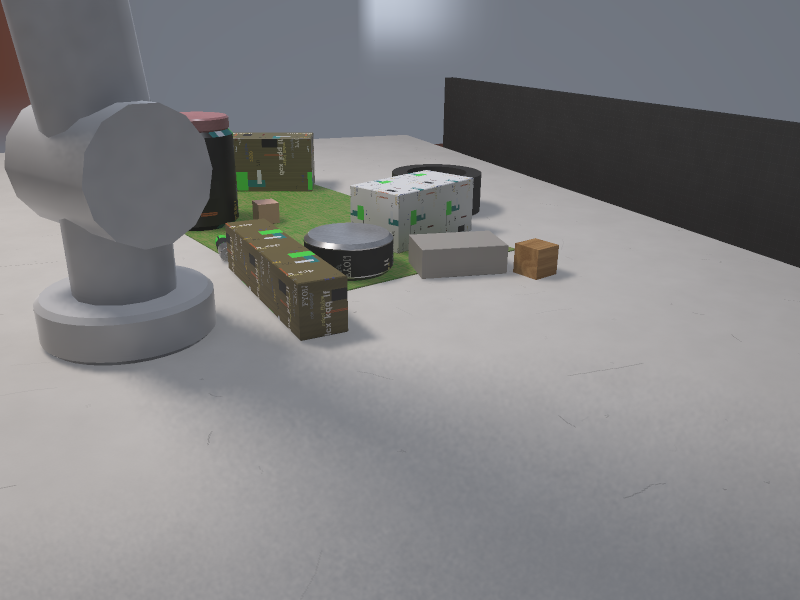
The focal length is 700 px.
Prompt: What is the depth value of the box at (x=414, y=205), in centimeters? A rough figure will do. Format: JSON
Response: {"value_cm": 72}

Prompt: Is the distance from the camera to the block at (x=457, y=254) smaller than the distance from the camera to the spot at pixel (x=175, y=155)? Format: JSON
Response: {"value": false}

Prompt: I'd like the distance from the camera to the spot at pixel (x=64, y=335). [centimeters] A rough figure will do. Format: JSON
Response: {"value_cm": 47}

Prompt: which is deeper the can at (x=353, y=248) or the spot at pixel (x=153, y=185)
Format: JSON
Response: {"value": "can at (x=353, y=248)"}

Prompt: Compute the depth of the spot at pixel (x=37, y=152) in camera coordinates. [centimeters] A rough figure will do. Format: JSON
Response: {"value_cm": 45}

